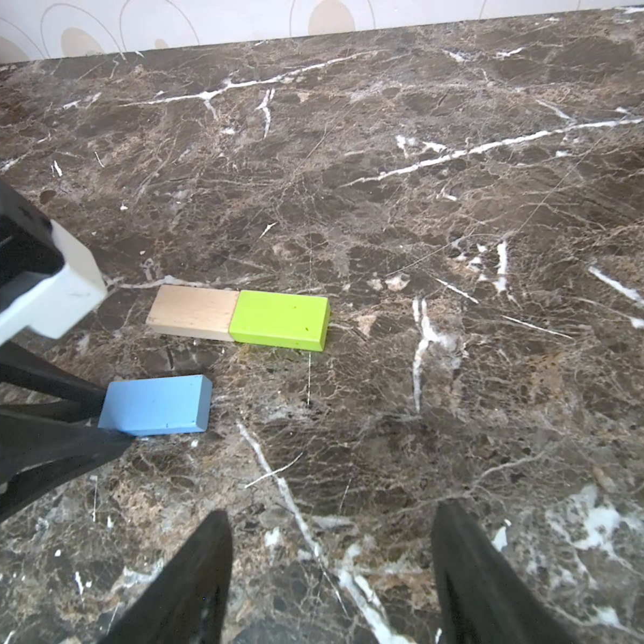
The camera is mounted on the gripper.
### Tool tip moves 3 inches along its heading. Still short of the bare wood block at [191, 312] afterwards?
yes

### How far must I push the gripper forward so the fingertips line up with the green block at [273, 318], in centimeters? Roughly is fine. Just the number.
14

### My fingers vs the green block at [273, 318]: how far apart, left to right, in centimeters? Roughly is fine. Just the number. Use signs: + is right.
-4

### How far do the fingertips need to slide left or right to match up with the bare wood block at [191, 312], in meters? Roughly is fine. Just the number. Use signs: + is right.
-0.10

